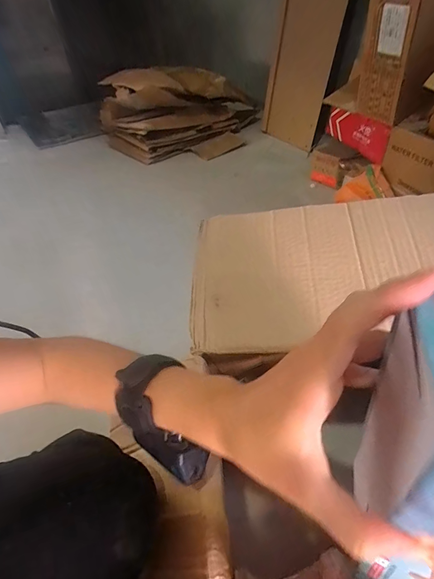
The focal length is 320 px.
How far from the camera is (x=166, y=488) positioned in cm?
31.4

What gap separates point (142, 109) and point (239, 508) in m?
1.662

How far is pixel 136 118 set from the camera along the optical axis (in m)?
1.636

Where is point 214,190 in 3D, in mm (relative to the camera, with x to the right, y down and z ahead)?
(-13, -538, 1741)

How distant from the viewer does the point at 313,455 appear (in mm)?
154

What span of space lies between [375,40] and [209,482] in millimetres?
1031

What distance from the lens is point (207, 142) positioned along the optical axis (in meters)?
1.678

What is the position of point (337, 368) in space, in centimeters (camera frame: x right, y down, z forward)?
(5.3, 3.4, 14.1)

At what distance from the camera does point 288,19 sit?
139.8cm

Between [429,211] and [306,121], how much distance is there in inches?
52.68

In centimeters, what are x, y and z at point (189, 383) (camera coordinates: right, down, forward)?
(-1.9, 6.6, 22.7)

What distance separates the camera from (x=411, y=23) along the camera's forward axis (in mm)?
724

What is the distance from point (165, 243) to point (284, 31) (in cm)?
118.6

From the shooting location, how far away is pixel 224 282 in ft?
1.271

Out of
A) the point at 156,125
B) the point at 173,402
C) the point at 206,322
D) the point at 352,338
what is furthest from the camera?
the point at 156,125

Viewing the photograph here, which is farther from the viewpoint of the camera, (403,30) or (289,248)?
(403,30)

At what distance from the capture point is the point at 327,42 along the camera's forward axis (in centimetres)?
135.2

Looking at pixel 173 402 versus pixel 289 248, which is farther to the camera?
pixel 289 248

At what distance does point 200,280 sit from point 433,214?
0.300 meters

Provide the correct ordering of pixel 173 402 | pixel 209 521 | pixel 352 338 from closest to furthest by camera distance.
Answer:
pixel 352 338 → pixel 173 402 → pixel 209 521

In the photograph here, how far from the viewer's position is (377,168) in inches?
39.18

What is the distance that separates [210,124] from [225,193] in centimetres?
35.8

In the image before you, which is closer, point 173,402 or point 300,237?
point 173,402
